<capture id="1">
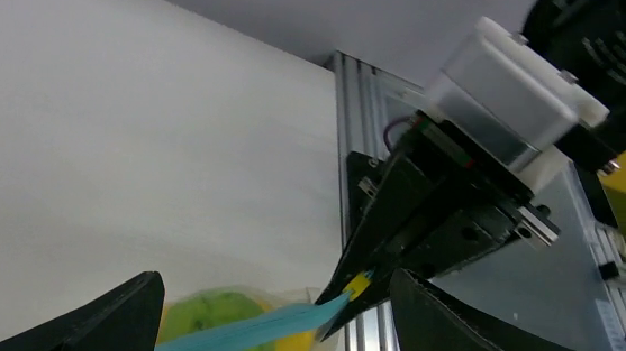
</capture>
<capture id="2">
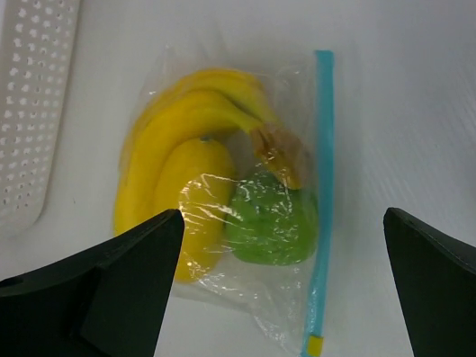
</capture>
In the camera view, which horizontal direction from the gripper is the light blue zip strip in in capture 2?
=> Right.
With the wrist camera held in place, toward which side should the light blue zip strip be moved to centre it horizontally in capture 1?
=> Right.
